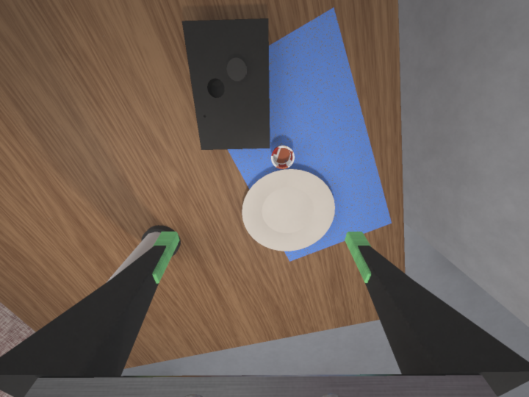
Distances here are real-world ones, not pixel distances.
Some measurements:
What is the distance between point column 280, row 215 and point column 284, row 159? ~137 mm
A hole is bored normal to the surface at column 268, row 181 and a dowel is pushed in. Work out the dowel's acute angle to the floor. ~76 degrees
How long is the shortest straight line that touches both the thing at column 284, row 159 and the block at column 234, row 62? ~9 mm
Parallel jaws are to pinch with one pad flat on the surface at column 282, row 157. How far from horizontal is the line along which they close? ~90 degrees
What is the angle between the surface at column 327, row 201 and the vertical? ~76 degrees
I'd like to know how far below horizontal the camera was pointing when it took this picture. ~66 degrees
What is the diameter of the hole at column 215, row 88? ~30 mm
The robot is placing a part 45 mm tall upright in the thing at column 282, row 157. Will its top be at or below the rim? no
